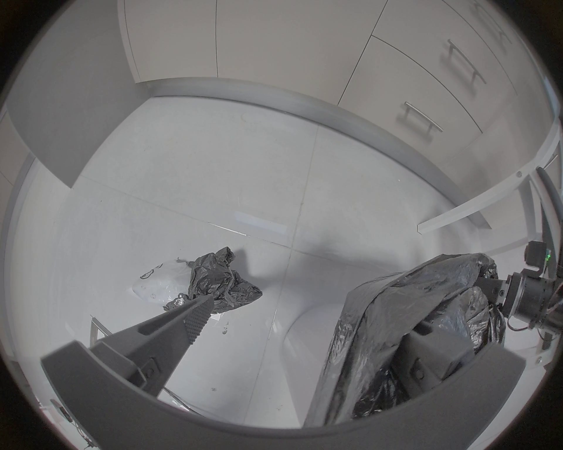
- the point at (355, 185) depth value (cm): 39.7
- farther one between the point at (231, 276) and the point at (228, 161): point at (228, 161)
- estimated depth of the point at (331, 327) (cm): 25.2
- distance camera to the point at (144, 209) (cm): 27.2
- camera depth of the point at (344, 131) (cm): 47.7
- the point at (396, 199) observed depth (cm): 41.6
